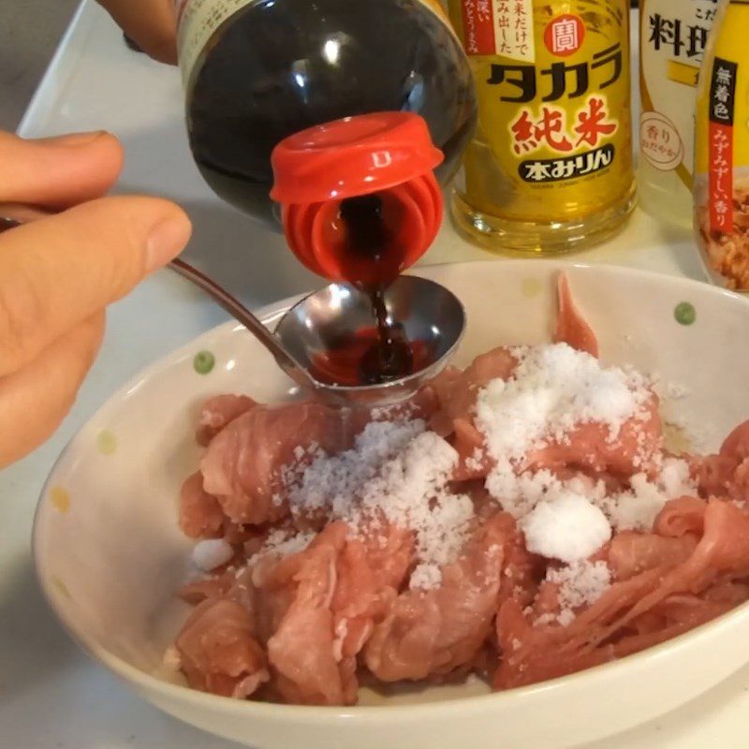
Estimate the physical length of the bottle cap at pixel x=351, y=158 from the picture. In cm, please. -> 3.4 centimetres.
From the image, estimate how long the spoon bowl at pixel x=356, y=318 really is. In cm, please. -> 4.5 centimetres.
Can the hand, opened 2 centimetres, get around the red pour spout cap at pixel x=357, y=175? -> No.
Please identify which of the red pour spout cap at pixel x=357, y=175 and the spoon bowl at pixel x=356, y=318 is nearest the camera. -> The red pour spout cap.
